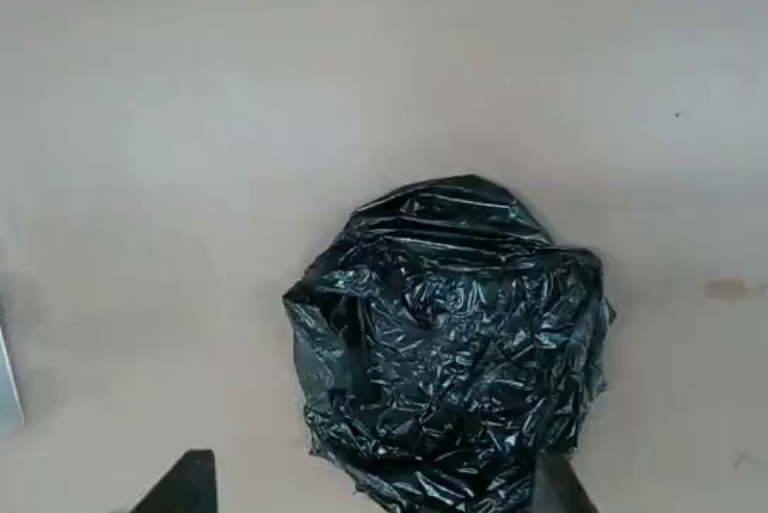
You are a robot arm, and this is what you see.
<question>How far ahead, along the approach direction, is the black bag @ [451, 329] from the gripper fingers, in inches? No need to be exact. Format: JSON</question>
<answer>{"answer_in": 17}</answer>
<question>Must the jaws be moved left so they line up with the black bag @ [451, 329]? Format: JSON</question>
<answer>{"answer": false}</answer>
